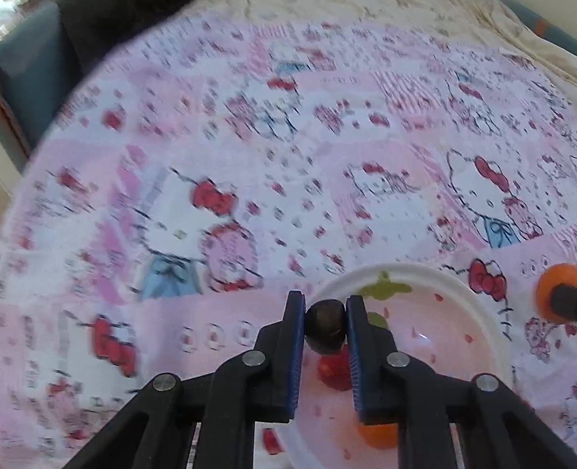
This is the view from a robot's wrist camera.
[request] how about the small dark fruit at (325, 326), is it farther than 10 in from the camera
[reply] no
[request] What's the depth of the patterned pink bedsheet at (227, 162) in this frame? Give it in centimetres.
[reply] 28.6 cm.
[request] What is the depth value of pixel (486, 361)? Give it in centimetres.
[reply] Maybe 19.2 cm.
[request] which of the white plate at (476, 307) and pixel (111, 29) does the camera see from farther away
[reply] Pixel (111, 29).
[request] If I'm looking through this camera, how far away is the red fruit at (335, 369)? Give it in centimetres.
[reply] About 17.1 cm from the camera.
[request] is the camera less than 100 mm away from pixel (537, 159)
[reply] no
